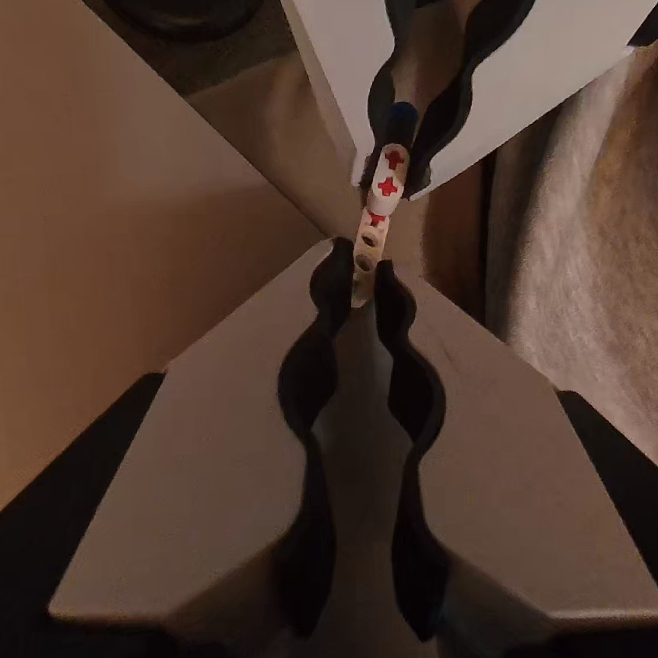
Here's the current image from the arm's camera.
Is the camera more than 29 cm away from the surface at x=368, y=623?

no

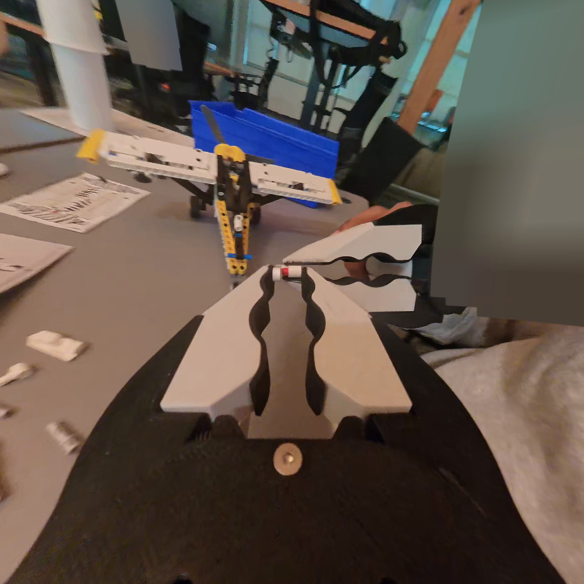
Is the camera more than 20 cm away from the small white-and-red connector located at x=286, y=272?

no

